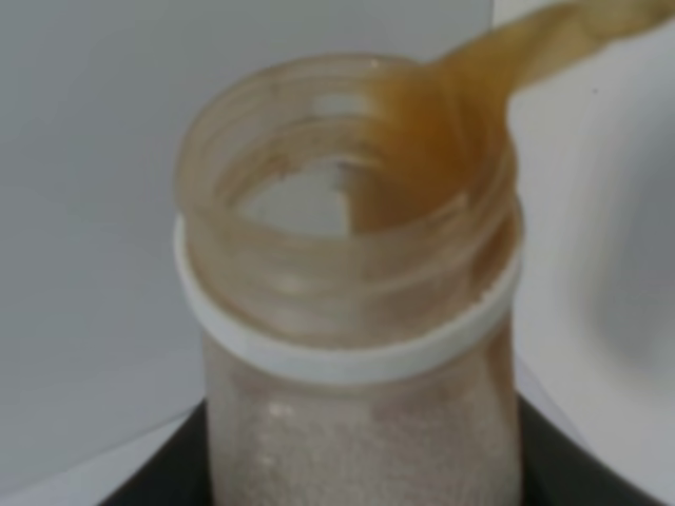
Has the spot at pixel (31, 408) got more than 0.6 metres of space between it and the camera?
no

